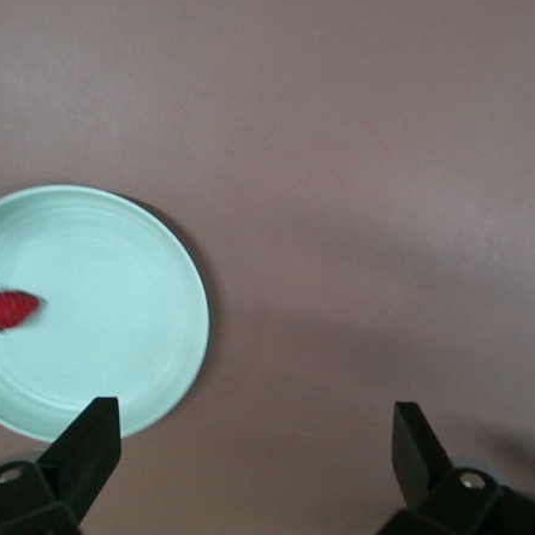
Prompt: If the gripper moves right in the camera's view, relative to the strawberry at (6,309) is it heading away from it or toward it?
Response: away from it

Prompt: If the image gets a direction arrow showing which way the strawberry at (6,309) must move to reach the gripper, does it point left or right?
Response: right

